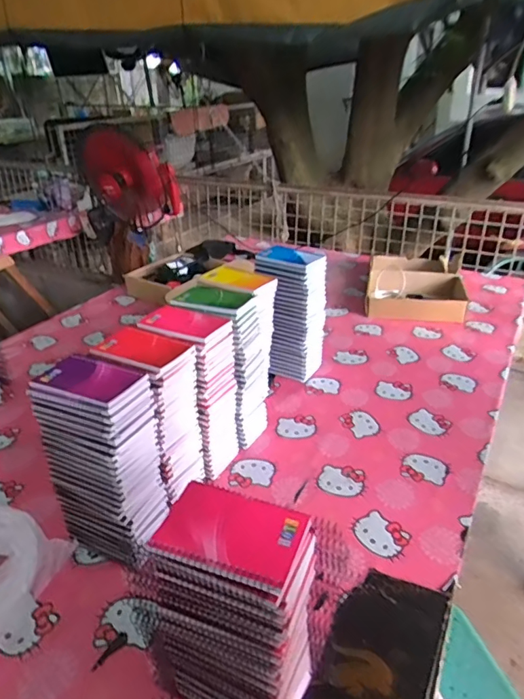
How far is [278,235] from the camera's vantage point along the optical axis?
227.3 centimetres

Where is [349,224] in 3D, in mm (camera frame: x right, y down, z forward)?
(377, -538, 2128)

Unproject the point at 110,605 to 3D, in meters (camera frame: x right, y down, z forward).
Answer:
(-0.210, 0.354, 0.687)

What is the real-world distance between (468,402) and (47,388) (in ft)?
2.93

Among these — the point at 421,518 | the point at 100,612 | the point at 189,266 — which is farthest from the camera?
the point at 189,266

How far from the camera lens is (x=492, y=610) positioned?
5.628 feet

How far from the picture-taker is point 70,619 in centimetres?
67.1

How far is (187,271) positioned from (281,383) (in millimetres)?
684

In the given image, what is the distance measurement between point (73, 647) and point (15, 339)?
3.340ft

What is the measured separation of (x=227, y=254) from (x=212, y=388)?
1265 millimetres

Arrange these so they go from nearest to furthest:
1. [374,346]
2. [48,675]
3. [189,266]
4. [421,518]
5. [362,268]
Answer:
[48,675], [421,518], [374,346], [189,266], [362,268]

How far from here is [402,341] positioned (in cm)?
136.7

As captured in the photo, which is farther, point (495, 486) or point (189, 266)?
point (495, 486)

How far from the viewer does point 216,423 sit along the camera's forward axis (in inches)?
33.91

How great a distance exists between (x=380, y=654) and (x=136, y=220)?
2.26 m

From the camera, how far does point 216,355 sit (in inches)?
31.71

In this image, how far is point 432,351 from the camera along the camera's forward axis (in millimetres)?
1325

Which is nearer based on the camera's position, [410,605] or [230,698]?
[230,698]

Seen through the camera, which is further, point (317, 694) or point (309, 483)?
point (309, 483)

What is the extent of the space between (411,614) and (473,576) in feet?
4.44

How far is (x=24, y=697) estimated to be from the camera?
1.924 ft

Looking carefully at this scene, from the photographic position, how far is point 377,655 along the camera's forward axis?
24.49 inches

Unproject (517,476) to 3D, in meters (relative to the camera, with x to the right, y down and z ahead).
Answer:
(1.142, 0.569, 2.215)
